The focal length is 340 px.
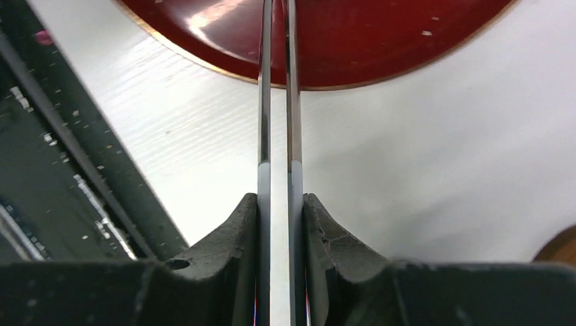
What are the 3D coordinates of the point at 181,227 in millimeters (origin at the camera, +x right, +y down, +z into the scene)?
(-79, 48, 251)

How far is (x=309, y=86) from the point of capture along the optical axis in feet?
0.66

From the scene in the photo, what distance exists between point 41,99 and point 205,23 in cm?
13.0

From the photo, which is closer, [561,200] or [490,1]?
[490,1]

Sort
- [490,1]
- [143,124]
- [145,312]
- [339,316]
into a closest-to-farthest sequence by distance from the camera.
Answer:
[145,312] < [339,316] < [490,1] < [143,124]

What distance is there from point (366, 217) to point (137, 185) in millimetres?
170

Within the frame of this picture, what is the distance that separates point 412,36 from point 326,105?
0.07 m

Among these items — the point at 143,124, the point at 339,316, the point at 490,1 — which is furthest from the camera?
the point at 143,124

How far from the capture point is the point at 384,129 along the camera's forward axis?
231 mm

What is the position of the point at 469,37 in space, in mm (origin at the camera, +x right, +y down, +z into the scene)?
(103, -71, 192)

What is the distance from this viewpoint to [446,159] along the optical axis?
237 millimetres

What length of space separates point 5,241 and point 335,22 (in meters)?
0.28

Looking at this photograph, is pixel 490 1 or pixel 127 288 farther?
pixel 490 1

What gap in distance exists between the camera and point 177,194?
0.799 feet

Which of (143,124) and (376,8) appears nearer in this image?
(376,8)

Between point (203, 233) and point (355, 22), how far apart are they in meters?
0.18

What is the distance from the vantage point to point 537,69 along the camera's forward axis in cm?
22.1

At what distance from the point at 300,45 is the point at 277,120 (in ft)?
0.17

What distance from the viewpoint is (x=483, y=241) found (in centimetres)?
25.5

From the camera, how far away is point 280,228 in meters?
0.25

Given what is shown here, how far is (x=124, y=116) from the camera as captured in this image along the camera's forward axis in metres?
0.23

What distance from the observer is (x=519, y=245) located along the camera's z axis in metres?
0.26

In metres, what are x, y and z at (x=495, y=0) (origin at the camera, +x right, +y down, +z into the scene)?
(0.120, -0.095, 0.196)
